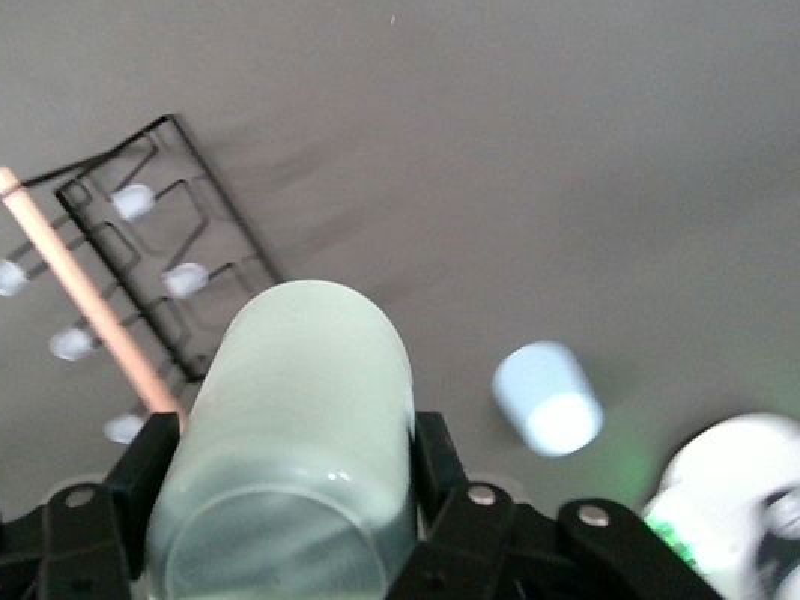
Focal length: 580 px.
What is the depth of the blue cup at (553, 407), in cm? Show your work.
True size ≈ 10.4 cm
Endpoints: (518, 349), (578, 449)
Apparent size = √((578 - 518)² + (449 - 349)²) = 117 px
Distance from the camera = focal length · true size / apparent size = 580 · 10.4 / 117 = 51.6 cm
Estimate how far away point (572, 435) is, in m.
0.495
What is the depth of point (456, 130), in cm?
51.3
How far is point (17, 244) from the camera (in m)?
0.550
